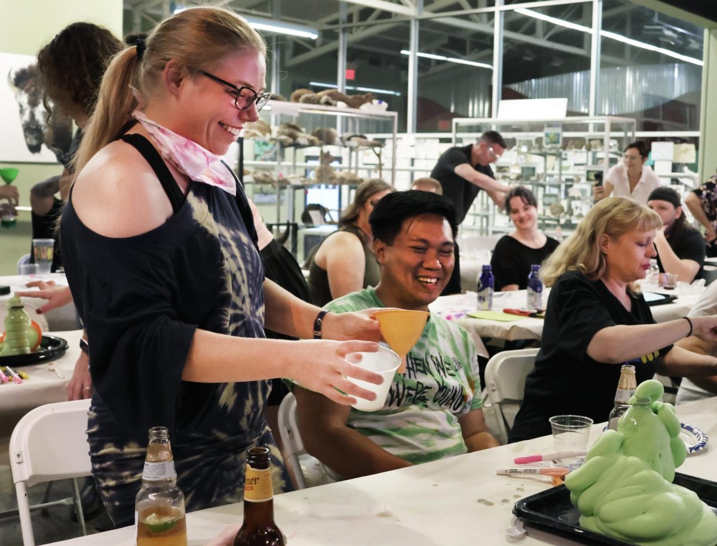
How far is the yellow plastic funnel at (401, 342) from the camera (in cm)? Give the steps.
Endpoints: (399, 309), (399, 373)
Real size ≈ 13.2 cm
Size in pixels = 373 - 309 = 64 px
Focal length ≈ 790 px
Distance = focal length × real size / size in pixels = 790 × 13.2 / 64 = 162.9 cm
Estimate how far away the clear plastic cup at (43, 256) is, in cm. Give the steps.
Endpoints: (43, 239), (43, 274)
Real size ≈ 24.5 cm
Size in pixels = 274 - 239 = 35 px
Distance = focal length × real size / size in pixels = 790 × 24.5 / 35 = 553.0 cm
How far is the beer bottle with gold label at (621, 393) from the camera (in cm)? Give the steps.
Endpoints: (631, 364), (615, 430)
Real size ≈ 17.4 cm
Size in pixels = √((631 - 615)² + (430 - 364)²) = 68 px
Distance = focal length × real size / size in pixels = 790 × 17.4 / 68 = 202.1 cm
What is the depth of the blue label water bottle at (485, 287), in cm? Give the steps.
Endpoints: (486, 264), (484, 310)
Real size ≈ 27.8 cm
Size in pixels = √((486 - 484)² + (310 - 264)²) = 46 px
Distance = focal length × real size / size in pixels = 790 × 27.8 / 46 = 477.4 cm
